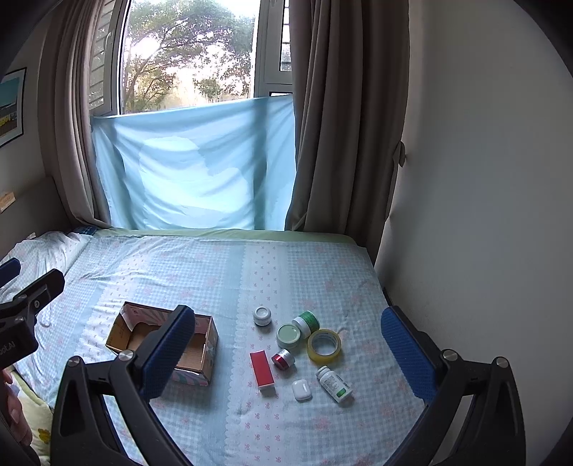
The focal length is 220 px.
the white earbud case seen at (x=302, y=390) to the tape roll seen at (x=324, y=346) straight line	158 millimeters
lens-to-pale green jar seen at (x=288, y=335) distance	588 millimeters
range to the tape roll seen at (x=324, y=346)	595 millimeters
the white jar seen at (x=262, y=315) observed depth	643 millimeters
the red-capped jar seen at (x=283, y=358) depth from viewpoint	524 millimeters
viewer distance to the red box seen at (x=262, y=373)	495 millimeters
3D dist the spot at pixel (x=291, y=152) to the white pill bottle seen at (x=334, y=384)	1015 millimeters
